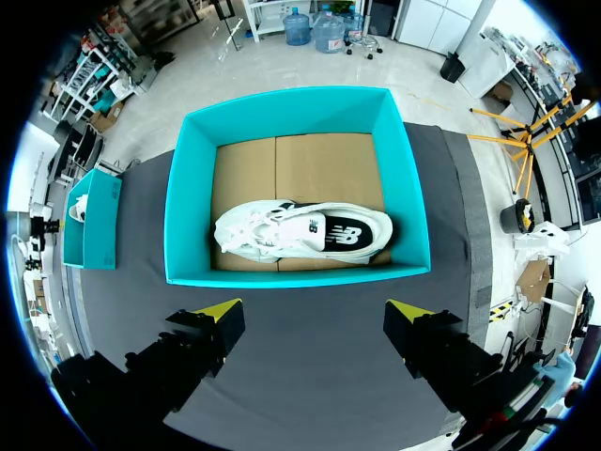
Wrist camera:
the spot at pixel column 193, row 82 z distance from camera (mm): 1384
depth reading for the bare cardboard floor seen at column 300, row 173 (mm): 377
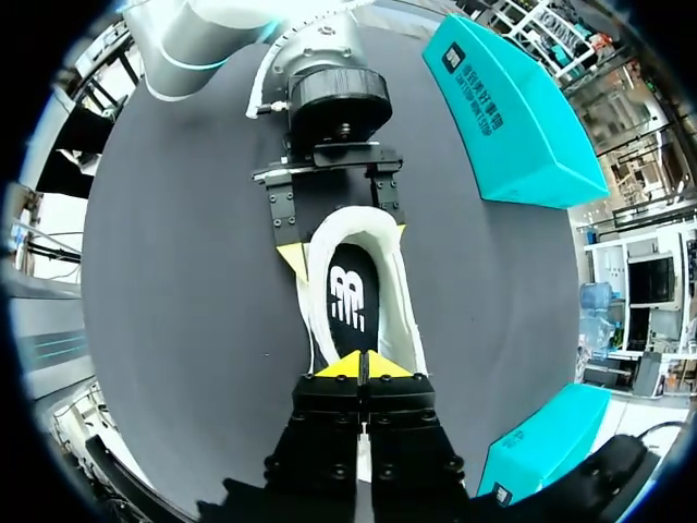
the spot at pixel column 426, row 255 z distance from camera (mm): 266
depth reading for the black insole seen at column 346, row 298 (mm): 201
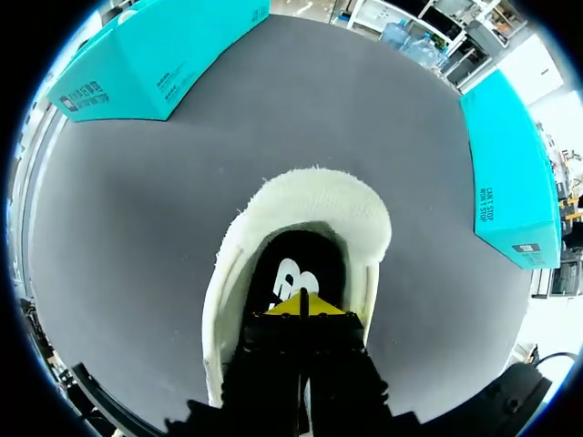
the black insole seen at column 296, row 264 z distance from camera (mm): 116
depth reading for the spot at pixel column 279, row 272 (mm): 116
